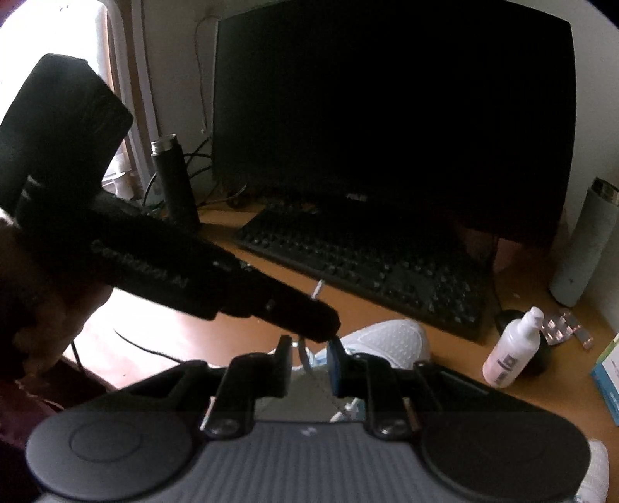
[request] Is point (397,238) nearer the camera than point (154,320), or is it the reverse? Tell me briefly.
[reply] Point (154,320) is the nearer one.
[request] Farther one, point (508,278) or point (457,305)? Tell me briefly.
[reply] My answer is point (508,278).
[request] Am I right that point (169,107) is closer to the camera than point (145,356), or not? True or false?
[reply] false
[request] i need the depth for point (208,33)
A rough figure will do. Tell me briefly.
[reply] I'd estimate 0.48 m.
